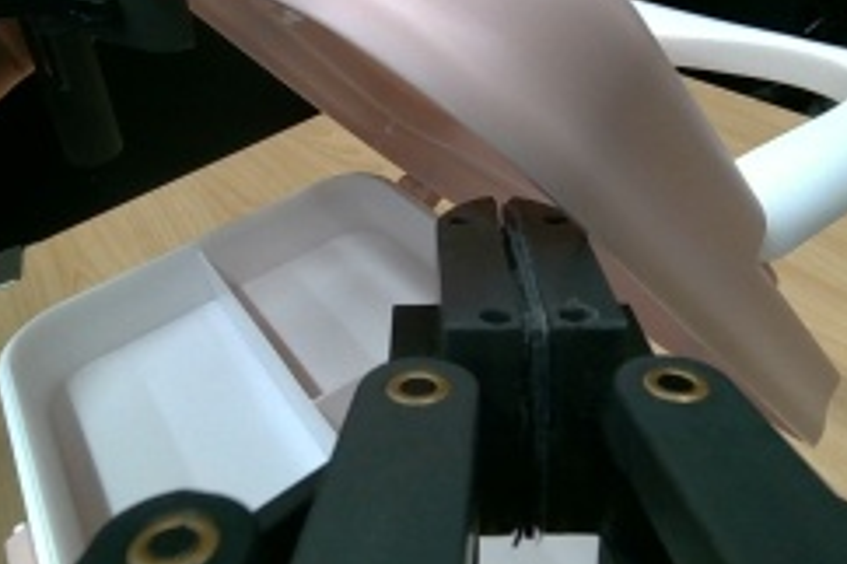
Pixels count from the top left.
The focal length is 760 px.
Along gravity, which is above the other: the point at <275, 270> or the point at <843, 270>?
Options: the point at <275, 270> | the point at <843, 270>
the point at <275, 270>

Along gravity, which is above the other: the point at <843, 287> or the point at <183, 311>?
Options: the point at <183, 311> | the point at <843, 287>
the point at <183, 311>

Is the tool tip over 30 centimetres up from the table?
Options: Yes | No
No

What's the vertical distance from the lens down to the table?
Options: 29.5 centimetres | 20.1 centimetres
29.5 centimetres

